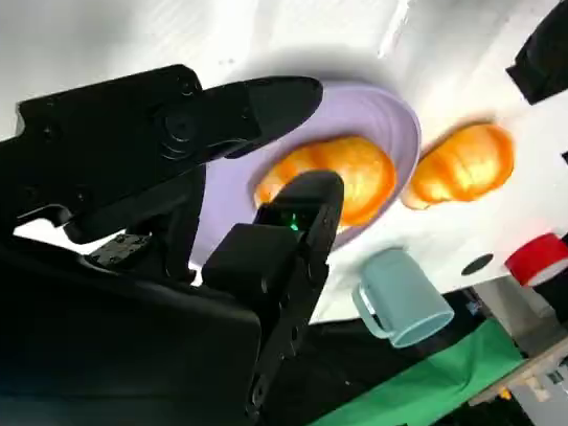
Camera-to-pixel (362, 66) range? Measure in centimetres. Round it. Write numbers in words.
twenty-six centimetres
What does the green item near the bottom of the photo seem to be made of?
It seems to be made of fabric.
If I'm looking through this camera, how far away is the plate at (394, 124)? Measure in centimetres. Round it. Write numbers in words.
thirty centimetres
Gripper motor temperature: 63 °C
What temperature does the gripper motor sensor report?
63 °C
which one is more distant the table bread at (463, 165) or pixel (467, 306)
pixel (467, 306)
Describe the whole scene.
A black gripper reaches over a white table, where a golden-brown bread roll sits on a light purple plate and another lies beside it. A pale blue-green mug and a red object are nearby. Green fabric is visible past the table's edge.
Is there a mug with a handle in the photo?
Yes, there is a light blue-green mug with a handle.
